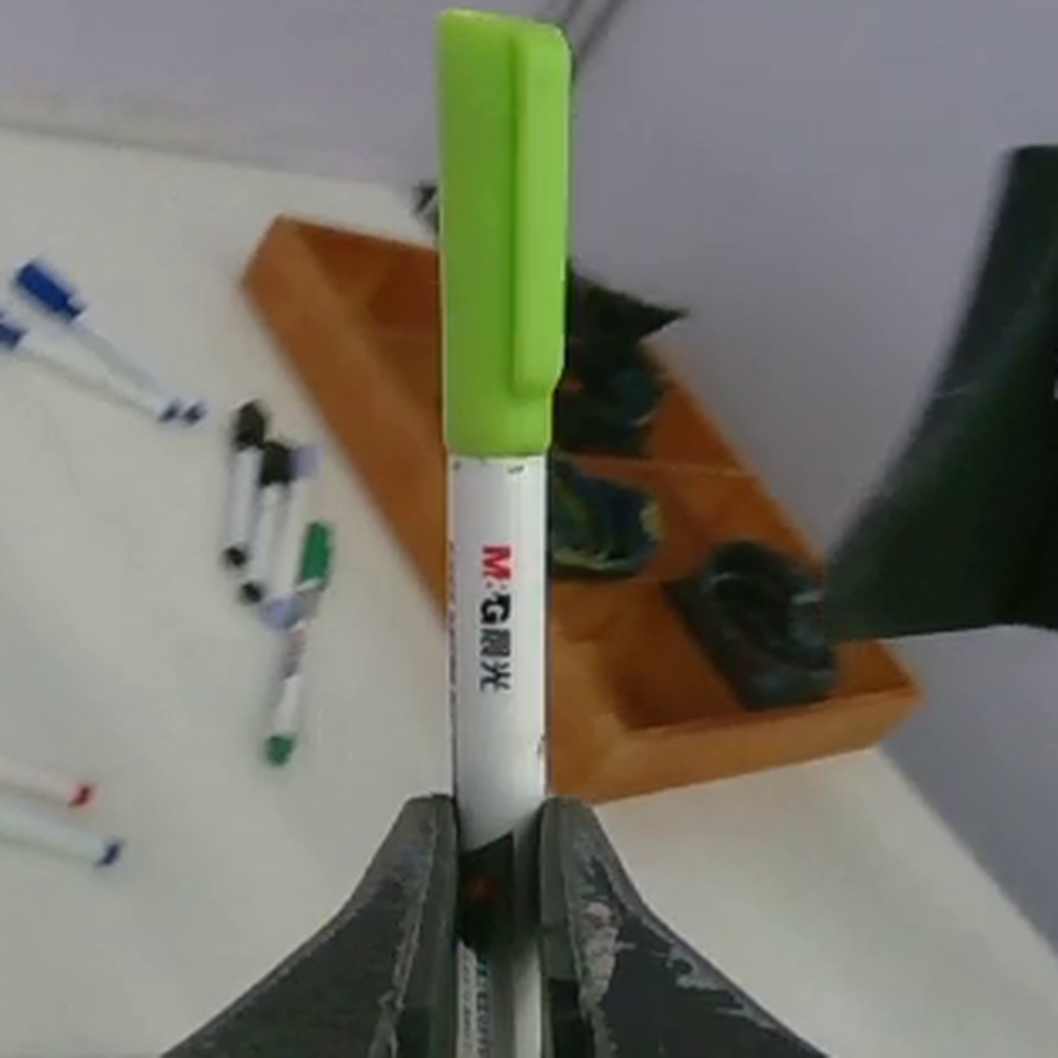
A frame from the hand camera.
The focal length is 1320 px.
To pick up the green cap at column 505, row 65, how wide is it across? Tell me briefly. Around 1.2 centimetres, I'd say.
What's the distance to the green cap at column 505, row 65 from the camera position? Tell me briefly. Around 11.6 centimetres.
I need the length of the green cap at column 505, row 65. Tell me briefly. About 3.9 centimetres.
